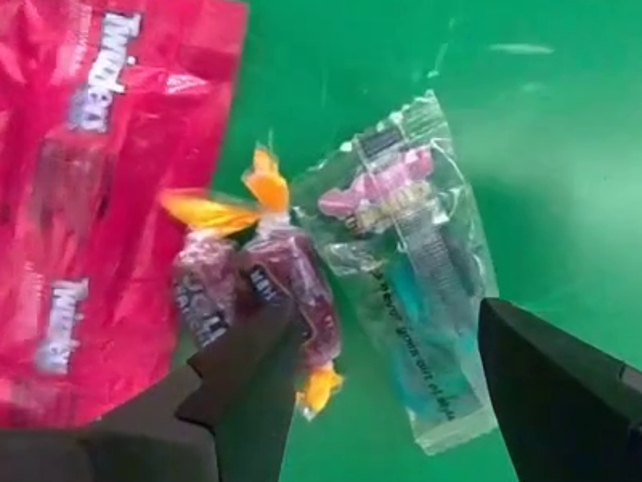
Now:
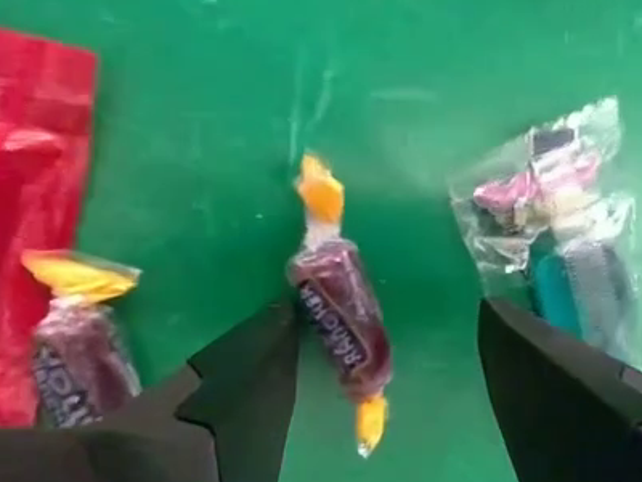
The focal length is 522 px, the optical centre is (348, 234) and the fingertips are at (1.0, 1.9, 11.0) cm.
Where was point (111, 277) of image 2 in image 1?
[240, 211]
